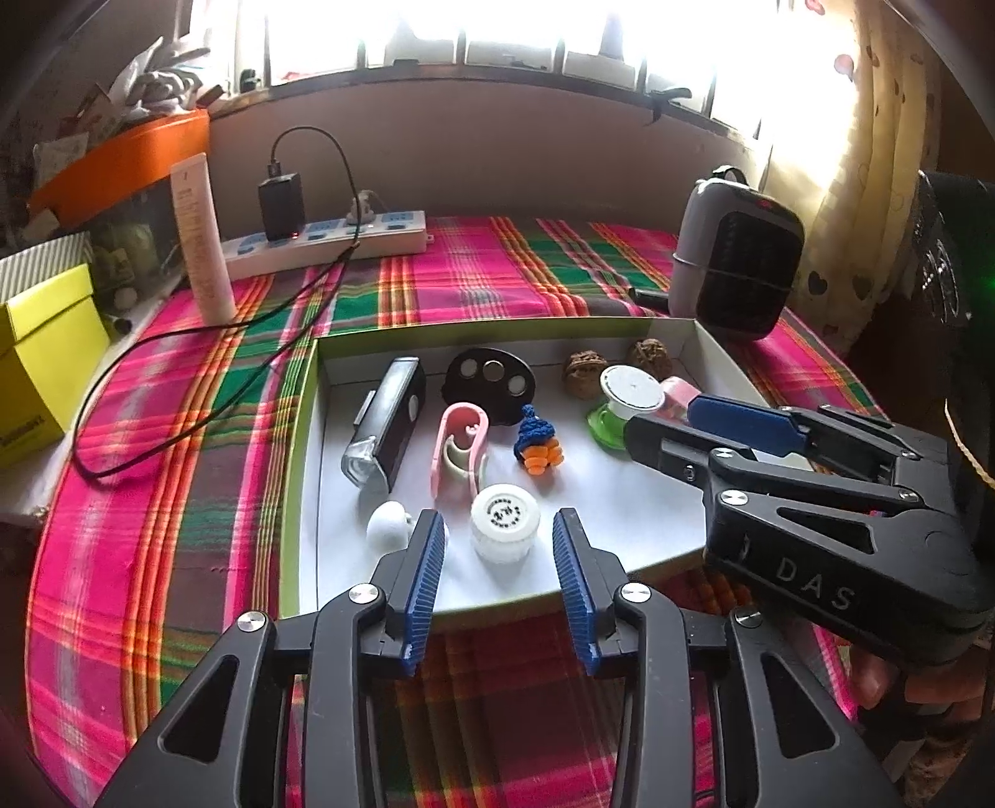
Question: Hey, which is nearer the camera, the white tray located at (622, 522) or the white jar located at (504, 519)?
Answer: white jar

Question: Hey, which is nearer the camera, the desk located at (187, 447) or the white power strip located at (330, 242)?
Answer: desk

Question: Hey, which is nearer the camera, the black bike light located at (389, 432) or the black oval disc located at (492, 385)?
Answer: black bike light

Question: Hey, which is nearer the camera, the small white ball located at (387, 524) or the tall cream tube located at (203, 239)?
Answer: small white ball

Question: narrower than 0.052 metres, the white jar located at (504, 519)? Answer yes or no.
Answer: yes

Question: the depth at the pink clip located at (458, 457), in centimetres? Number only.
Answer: 16.7

